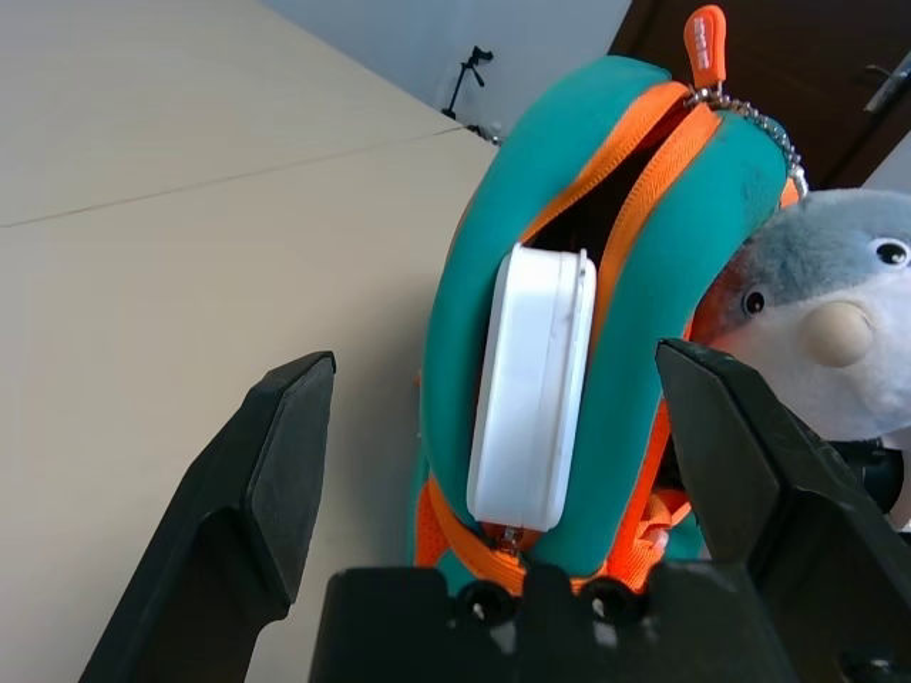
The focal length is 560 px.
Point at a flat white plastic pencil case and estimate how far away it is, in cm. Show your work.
Position in the image: (528, 384)
Edges: (481, 383), (580, 397)
Span in pixels = sqrt((580 - 481)^2 + (397 - 383)^2) = 100 px
Actual span: about 2.9 cm
Distance = focal length * actual span / span in pixels = 560 * 2.9 / 100 = 16.2 cm
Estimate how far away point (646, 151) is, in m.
0.17
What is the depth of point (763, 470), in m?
0.08
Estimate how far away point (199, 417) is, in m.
0.31
